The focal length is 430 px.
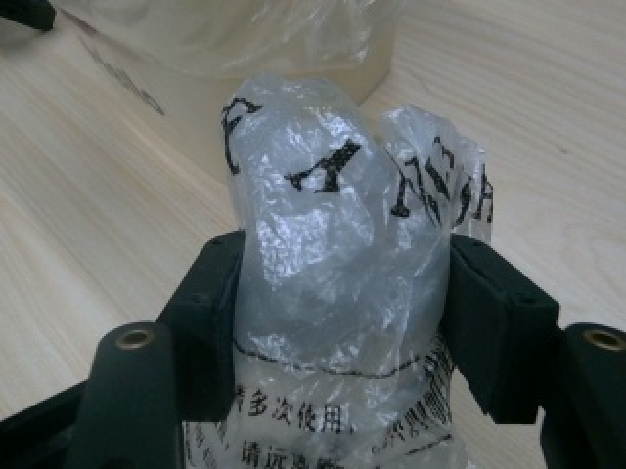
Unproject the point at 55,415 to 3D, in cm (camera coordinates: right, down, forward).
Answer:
(-3.8, 2.7, 6.2)

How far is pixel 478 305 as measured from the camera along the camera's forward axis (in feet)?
0.26

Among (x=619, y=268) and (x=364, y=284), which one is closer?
(x=364, y=284)

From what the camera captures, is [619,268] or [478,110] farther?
[478,110]

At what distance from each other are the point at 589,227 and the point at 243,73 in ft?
0.60

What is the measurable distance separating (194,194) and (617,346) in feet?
0.71

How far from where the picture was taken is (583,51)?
26.5 cm

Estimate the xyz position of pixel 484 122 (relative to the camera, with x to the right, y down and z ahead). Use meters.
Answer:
(0.099, -0.065, 0.248)

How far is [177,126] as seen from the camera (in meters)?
0.22

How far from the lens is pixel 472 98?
256mm

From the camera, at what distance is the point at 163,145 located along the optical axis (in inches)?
10.32

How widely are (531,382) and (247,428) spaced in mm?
52

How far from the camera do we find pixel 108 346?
64mm

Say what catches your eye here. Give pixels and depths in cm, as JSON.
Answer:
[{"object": "crumpled plastic bag", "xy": [341, 225], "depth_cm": 8.4}]

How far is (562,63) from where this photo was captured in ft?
0.86

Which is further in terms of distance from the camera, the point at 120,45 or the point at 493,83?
the point at 493,83

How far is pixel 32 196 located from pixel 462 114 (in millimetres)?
263

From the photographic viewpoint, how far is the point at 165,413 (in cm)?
5.2
